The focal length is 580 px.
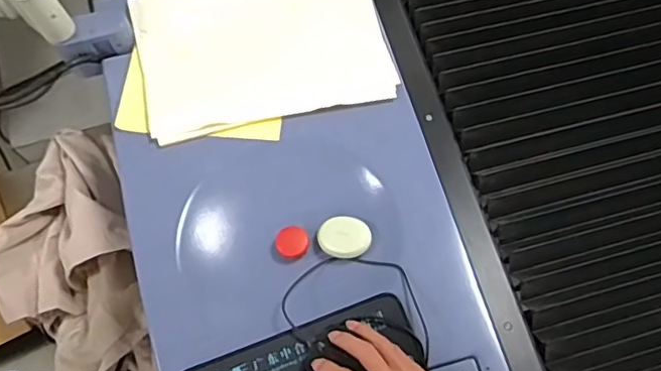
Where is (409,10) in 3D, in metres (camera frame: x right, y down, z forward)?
(0.112, -0.240, 0.808)

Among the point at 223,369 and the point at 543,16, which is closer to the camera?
the point at 223,369

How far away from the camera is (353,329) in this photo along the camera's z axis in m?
0.595

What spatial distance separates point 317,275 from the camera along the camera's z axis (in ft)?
2.210

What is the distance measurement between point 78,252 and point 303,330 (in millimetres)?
353

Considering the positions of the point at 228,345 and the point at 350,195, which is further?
the point at 350,195

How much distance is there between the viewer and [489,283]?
2.103ft

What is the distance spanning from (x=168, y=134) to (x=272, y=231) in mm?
176

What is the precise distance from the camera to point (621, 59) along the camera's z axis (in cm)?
77.9

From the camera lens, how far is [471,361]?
0.607 m

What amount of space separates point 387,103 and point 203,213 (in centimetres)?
26.5

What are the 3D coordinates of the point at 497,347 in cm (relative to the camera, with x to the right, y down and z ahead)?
(18.5, 17.9, 61.2)

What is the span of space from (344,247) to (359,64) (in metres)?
0.250

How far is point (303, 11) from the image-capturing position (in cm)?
80.8

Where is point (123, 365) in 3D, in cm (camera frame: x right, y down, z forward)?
(-29.6, 26.1, 84.4)

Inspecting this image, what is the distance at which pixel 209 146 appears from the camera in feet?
2.396

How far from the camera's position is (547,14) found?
809mm

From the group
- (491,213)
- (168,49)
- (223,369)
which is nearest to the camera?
(223,369)

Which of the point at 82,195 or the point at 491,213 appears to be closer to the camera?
the point at 491,213

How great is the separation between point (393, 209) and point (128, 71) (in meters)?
0.385

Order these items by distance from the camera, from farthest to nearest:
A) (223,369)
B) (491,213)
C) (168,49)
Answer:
(168,49) > (491,213) > (223,369)

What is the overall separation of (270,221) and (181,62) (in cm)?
24.3

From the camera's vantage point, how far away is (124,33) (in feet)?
2.575
